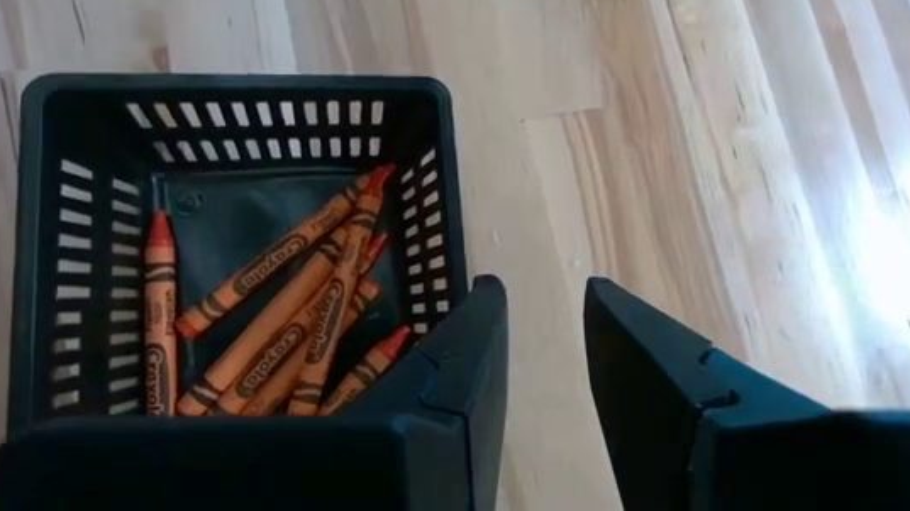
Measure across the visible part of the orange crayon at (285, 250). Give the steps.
Real size ~ 7.2 cm
Endpoints: (181, 331), (356, 196)
Apparent size = sqrt((356 - 181)**2 + (331 - 196)**2) = 221 px
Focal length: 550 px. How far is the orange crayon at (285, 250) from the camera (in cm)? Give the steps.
Depth = focal length * real size / apparent size = 550 * 7.2 / 221 = 17.9 cm
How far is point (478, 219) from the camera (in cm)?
22.4
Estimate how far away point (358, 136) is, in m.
0.19
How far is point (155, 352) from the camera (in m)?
0.17
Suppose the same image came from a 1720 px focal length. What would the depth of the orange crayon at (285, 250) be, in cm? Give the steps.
Depth = focal length * real size / apparent size = 1720 * 7.2 / 221 = 56.0 cm
